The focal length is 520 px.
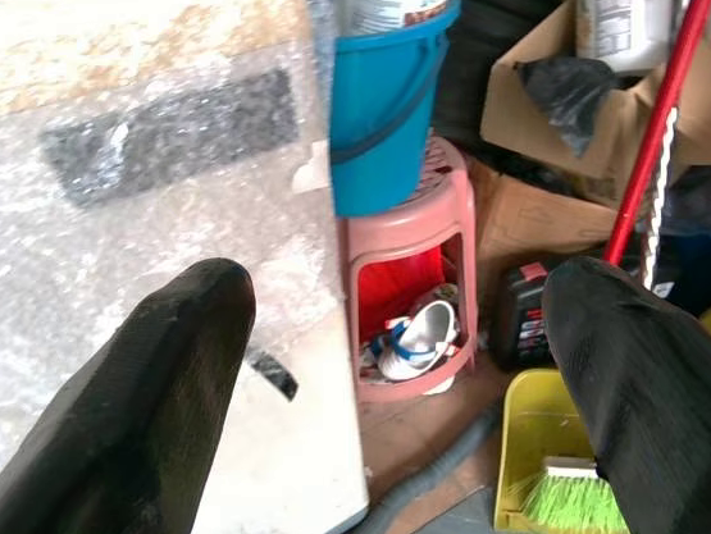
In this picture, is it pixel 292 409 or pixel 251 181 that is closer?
pixel 251 181

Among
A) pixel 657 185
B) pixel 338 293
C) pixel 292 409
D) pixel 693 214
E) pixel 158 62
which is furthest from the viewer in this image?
pixel 693 214

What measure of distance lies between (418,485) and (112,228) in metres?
0.740

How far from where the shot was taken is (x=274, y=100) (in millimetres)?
342

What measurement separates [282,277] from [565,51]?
717 millimetres

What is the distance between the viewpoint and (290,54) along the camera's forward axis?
13.02 inches

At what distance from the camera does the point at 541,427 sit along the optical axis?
921mm

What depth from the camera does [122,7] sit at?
28.6 cm

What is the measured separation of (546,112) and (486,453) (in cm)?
58.4

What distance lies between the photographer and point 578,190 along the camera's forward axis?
885 millimetres

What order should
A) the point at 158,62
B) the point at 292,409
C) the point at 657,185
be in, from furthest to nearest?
the point at 657,185, the point at 292,409, the point at 158,62

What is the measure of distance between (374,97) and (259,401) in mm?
357

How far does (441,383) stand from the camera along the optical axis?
37.36 inches

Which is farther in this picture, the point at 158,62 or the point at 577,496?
the point at 577,496

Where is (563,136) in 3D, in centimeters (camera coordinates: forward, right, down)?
(72.9, 29.2, -18.4)

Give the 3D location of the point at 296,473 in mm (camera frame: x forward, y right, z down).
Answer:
(687, -76, 266)

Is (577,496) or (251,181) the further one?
(577,496)

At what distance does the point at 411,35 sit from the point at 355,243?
0.310 m

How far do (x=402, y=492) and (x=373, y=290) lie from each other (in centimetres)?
34.9

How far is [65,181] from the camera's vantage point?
31.8 cm

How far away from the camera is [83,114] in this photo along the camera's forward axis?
0.304 metres

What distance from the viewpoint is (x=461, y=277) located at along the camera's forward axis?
0.909m

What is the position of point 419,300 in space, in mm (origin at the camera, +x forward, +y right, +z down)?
(983, 120, 61)
